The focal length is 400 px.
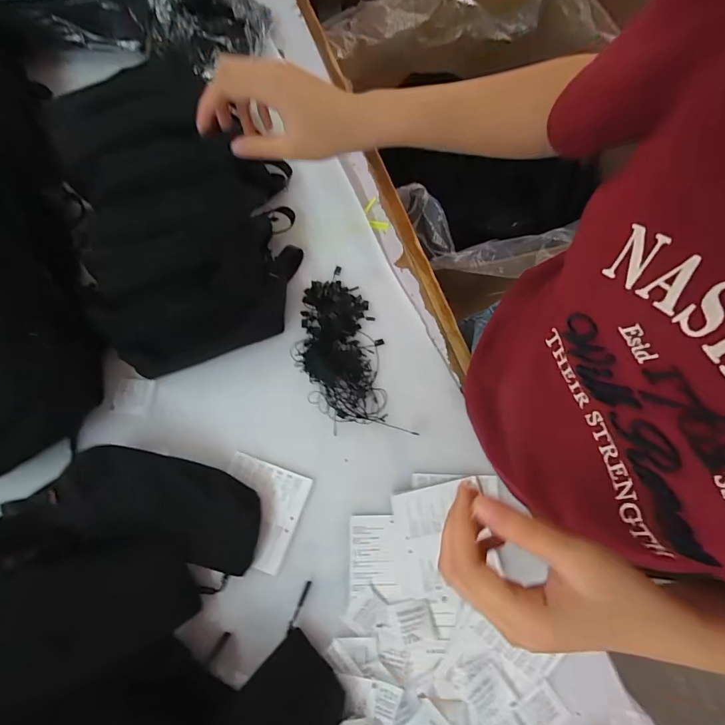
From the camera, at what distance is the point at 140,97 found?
418 mm

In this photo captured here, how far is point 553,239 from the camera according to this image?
0.660 meters

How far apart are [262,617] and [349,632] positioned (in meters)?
0.087

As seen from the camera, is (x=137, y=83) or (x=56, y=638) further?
(x=137, y=83)

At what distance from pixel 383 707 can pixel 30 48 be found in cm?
85.9

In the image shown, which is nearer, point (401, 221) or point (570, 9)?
point (401, 221)

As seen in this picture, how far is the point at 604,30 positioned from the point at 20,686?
4.252ft

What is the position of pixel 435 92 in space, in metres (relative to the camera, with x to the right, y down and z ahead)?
(0.066, -0.241, 0.365)

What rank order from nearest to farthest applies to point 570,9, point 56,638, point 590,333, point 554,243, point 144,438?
point 590,333, point 56,638, point 144,438, point 554,243, point 570,9

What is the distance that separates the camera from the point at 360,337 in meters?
0.460

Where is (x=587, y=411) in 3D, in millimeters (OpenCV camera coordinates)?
(151, 33, 263)

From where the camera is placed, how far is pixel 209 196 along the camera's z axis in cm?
42.8

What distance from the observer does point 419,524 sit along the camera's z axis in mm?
403

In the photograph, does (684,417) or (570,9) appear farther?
(570,9)

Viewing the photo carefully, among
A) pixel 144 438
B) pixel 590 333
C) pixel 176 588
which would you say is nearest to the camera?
pixel 590 333

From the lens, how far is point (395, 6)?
2.620ft

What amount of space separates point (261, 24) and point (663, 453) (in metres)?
0.663

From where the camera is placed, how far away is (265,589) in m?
0.398

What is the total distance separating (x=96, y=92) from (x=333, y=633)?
602 millimetres

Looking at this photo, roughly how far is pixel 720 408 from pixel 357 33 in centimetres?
89.3

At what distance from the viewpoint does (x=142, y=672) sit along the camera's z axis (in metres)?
0.345

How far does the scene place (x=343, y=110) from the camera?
0.358 metres

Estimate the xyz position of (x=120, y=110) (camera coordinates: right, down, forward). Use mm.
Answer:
(-242, -252, 419)
